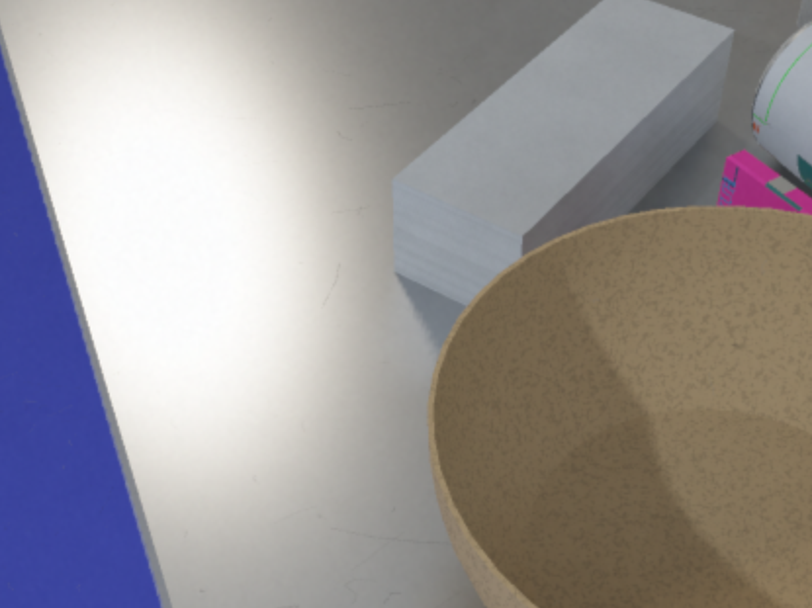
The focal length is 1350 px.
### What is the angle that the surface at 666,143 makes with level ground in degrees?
90°.

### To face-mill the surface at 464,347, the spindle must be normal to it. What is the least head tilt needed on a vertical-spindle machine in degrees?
84°.

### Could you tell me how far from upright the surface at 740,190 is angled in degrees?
0°.

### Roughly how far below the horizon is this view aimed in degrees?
43°.

